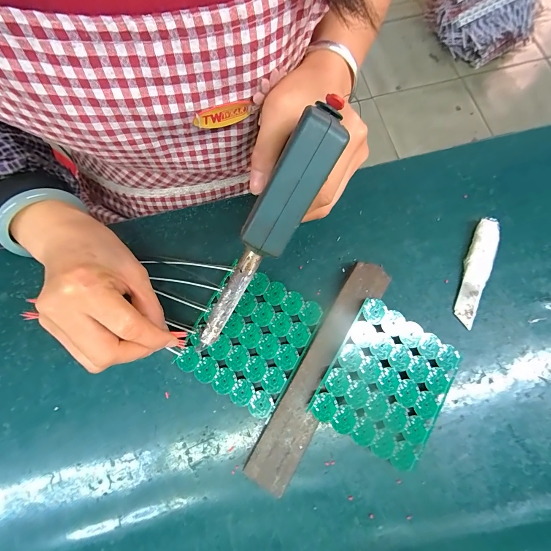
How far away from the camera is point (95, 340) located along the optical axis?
0.638 ft

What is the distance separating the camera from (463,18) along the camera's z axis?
3.910ft

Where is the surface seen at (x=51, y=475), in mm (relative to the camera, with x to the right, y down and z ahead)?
(-187, 167, 235)

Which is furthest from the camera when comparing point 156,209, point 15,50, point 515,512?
point 156,209

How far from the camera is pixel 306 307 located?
0.835 feet

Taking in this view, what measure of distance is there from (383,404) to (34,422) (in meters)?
0.30

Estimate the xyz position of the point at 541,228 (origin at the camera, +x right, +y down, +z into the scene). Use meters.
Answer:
(0.261, -0.047, 0.276)

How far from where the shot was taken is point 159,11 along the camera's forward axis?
144 mm

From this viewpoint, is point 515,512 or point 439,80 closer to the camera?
point 515,512

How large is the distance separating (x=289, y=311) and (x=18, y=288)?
26.5 centimetres

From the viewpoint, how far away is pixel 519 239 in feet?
0.90

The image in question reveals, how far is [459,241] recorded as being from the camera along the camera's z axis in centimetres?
27.4

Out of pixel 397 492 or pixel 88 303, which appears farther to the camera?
pixel 397 492

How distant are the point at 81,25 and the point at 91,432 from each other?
0.28m

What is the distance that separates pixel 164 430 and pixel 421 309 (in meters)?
0.25

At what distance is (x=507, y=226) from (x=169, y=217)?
0.34 meters

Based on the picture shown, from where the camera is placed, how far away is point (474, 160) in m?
0.30

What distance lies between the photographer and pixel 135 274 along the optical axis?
227 millimetres

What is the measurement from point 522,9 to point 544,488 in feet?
5.85

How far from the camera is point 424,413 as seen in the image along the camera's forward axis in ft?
0.75

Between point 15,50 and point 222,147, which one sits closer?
point 15,50

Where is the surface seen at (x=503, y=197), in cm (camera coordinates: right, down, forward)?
(23.0, -7.9, 28.4)

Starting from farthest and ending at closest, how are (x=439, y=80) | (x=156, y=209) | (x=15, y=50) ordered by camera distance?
(x=439, y=80) > (x=156, y=209) > (x=15, y=50)
